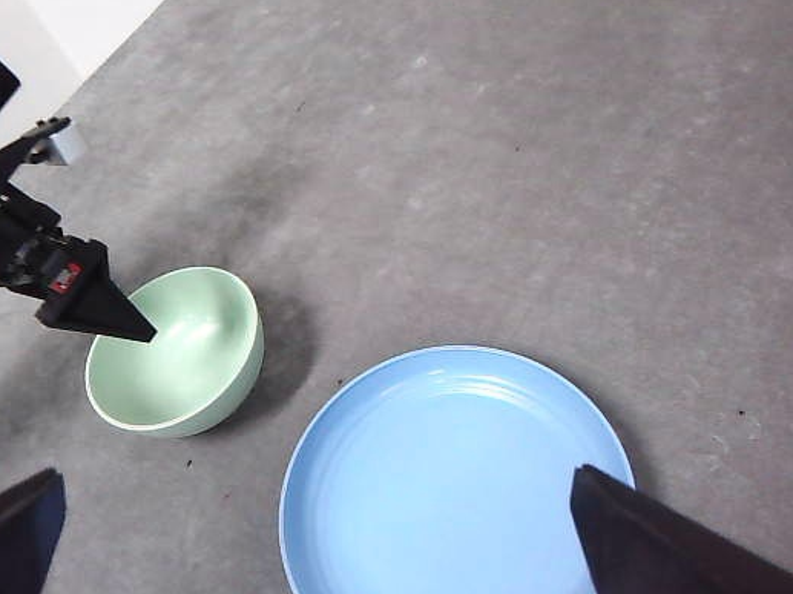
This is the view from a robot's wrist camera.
To bring the jaws onto the blue plate at x=433, y=556 vertically in the wrist view, the gripper should travel 19.2 centimetres down.
Compared with the jaws, the green bowl at x=174, y=386 is off to the left.
The side-to-side move that centers the gripper on the blue plate at x=433, y=556 is 6.5 centimetres right.
From where the picture was taken, the green bowl at x=174, y=386 is about 52.3 centimetres away.
Moving straight along its axis, the tool tip reaches the level of the blue plate at x=433, y=556 after 21.3 centimetres.
